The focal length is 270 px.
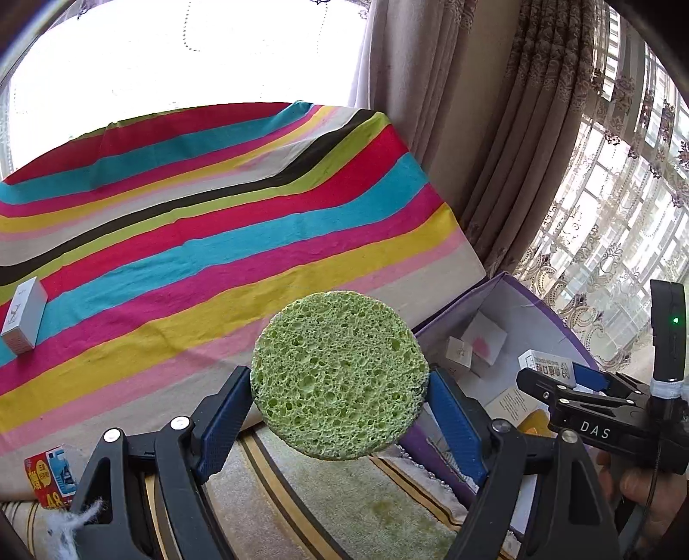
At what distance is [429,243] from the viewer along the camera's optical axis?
0.374m

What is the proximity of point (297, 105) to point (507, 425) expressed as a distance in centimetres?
71.1

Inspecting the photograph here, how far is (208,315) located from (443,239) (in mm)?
336

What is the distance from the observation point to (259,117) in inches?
20.26

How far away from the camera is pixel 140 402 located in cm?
14.5

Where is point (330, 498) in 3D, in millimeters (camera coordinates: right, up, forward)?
(-5, -106, 112)

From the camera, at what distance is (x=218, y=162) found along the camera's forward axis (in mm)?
470

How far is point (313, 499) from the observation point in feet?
0.362

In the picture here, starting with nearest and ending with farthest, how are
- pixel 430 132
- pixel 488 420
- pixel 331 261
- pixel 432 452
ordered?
pixel 488 420 → pixel 432 452 → pixel 331 261 → pixel 430 132

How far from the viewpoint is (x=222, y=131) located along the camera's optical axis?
1.563ft

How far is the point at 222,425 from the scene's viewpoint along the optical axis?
7.8 cm

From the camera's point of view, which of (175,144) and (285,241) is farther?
(175,144)

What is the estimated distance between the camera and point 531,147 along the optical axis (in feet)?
1.941

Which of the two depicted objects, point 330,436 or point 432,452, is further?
point 432,452

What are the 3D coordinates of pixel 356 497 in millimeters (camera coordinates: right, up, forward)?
(9, -107, 113)

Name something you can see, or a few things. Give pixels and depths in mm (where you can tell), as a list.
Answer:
- white carton [22,317]
- purple box [508,282]: 349 mm
- striped cloth [215,224]: 316 mm
- round green sponge [339,374]: 107 mm
- dental box [547,365]: 166 mm
- red packet [50,476]

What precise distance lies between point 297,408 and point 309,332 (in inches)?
1.33

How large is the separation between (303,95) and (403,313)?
0.648m
